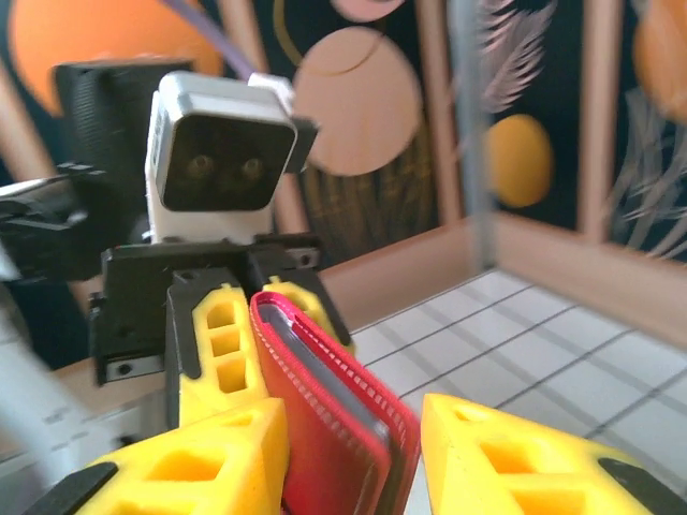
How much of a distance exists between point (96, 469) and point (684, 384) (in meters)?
0.703

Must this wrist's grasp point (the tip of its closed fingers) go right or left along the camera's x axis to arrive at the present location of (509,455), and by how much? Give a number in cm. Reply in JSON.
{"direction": "right", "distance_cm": 2.6}

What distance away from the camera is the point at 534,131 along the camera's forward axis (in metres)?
0.762

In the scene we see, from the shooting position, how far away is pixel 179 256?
0.525 feet

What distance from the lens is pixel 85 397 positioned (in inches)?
28.64

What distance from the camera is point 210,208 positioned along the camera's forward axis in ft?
0.516

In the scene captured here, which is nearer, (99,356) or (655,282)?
(99,356)

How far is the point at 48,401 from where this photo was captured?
1.375ft

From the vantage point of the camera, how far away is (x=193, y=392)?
0.399ft

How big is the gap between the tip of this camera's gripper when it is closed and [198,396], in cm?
5.2

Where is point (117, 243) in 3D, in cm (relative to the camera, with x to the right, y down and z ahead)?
(-13.5, -1.1, 25.3)

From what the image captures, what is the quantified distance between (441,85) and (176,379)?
2.714 ft

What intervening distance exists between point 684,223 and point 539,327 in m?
0.256

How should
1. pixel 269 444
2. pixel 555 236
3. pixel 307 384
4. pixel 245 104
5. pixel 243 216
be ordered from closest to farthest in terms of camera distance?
1. pixel 269 444
2. pixel 307 384
3. pixel 245 104
4. pixel 243 216
5. pixel 555 236

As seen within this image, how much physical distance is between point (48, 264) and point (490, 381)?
1.903 feet

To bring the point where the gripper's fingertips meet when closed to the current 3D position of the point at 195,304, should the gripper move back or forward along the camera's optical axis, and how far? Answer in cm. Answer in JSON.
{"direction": "forward", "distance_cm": 5.1}

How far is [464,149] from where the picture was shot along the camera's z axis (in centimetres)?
88.7

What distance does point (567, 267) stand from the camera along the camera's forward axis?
79.7cm

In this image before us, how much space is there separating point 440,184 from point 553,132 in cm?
23.8

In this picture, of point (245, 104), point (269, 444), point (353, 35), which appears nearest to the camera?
point (269, 444)

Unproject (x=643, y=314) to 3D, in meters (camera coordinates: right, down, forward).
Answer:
(0.488, 0.086, 0.682)

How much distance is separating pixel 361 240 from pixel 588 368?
0.451 m

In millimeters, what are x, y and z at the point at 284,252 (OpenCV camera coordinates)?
(-25, -4, 184)

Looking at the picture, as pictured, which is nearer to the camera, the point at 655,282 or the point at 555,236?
the point at 655,282

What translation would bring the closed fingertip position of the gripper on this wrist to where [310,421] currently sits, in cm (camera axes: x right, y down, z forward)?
(-1.0, 0.6, 1.5)

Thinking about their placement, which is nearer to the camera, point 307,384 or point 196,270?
point 307,384

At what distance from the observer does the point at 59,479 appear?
40.6 cm
